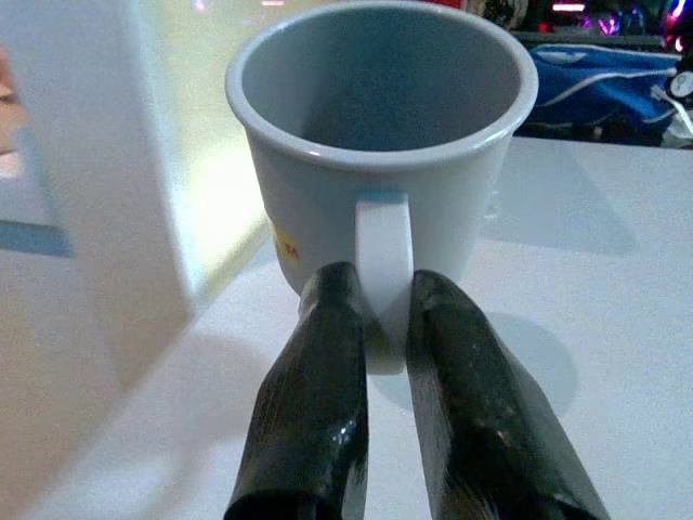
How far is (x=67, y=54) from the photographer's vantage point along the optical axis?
0.732 feet

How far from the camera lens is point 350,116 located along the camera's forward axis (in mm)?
168

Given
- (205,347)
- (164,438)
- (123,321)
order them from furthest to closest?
(123,321)
(205,347)
(164,438)

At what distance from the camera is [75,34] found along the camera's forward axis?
21.7cm

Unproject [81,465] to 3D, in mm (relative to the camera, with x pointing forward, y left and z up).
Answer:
(189, 113, -90)

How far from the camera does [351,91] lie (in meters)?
0.160

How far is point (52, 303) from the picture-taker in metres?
0.328

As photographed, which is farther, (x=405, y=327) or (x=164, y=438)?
(x=164, y=438)

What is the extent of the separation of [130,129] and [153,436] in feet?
0.510

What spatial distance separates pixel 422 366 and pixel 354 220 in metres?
0.044

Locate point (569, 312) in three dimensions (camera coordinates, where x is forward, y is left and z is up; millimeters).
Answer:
(281, -143, -37)

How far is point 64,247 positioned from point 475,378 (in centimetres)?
31.4

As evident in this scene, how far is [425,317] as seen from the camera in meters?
0.075

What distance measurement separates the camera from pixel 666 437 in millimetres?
201

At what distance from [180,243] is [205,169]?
5.2 cm

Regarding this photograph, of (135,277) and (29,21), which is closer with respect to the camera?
(29,21)

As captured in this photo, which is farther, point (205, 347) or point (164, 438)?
point (205, 347)

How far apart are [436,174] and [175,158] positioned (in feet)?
0.670

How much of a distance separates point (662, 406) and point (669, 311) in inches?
3.65

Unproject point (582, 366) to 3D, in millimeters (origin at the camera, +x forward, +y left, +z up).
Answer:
(240, -129, -61)

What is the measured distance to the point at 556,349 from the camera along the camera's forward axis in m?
0.252

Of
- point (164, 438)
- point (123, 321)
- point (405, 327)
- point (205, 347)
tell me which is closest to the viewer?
point (405, 327)

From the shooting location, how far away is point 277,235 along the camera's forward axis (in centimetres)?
14.1
